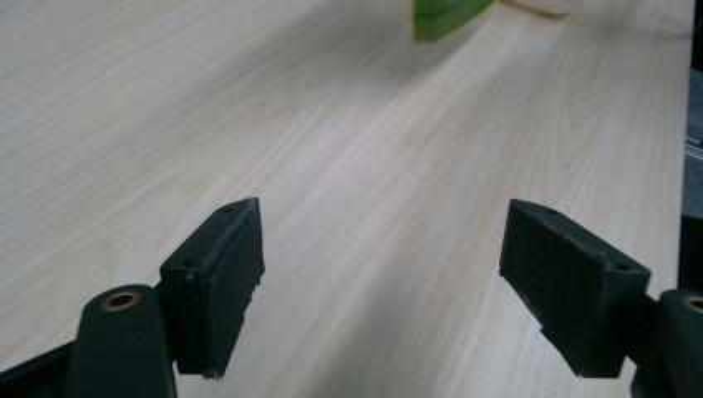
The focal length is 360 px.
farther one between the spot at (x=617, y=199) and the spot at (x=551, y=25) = The spot at (x=551, y=25).
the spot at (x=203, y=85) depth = 25.1 centimeters.
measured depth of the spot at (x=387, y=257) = 18.3 centimeters.
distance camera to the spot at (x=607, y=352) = 6.5 centimeters.
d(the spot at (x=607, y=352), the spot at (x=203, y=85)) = 26.2 centimeters.
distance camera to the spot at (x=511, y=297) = 17.5 centimeters.
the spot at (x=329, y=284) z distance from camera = 17.3 centimeters.
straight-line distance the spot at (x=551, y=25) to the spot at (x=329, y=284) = 31.9 centimeters.
